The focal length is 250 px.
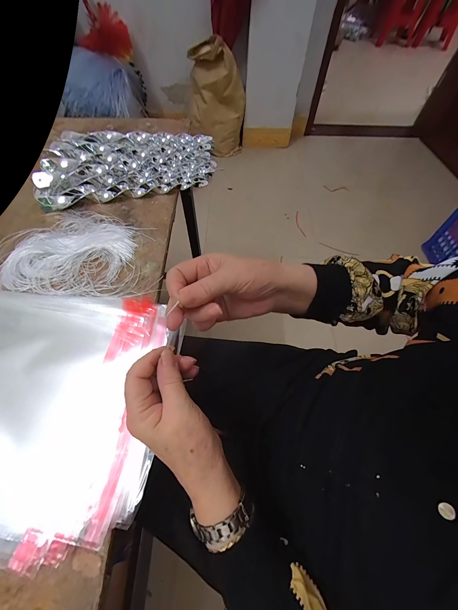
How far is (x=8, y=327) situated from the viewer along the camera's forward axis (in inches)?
12.73

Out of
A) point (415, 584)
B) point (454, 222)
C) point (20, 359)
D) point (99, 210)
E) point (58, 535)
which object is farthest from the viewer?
point (454, 222)

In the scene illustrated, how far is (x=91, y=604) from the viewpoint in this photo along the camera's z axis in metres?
0.209

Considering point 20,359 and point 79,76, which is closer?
point 20,359

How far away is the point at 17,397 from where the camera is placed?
0.930ft

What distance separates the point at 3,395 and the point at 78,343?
0.092 m

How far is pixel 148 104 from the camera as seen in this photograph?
5.509 feet

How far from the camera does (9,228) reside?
0.429m

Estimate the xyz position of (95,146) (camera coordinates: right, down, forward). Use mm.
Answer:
(-256, -303, 479)

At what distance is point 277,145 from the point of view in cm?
192.2

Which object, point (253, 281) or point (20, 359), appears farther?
point (20, 359)

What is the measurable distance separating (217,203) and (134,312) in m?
1.353

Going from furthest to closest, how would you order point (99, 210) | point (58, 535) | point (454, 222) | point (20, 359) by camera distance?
point (454, 222), point (99, 210), point (20, 359), point (58, 535)

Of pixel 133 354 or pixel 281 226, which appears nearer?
pixel 133 354

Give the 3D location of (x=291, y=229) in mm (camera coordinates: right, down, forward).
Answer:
(360, -436, 1445)

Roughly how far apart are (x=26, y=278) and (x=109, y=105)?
1419 mm

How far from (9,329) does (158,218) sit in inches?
10.45

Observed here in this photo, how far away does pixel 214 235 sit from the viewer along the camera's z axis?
1503 mm

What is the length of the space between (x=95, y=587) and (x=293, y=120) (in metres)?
2.360

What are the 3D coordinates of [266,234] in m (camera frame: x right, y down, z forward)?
(0.220, -0.417, 1.485)

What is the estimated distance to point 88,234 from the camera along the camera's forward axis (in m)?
0.401

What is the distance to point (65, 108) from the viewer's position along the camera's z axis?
134.3 cm

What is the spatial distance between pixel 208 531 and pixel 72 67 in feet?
6.109
